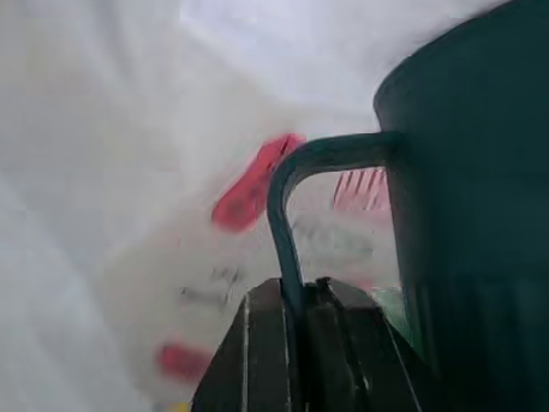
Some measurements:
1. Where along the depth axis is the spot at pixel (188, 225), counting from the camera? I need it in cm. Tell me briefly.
Somewhere near 22.5 cm.
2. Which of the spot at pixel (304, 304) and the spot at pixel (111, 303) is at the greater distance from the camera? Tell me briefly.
My answer is the spot at pixel (111, 303).
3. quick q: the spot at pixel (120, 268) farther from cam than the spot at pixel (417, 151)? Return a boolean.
true
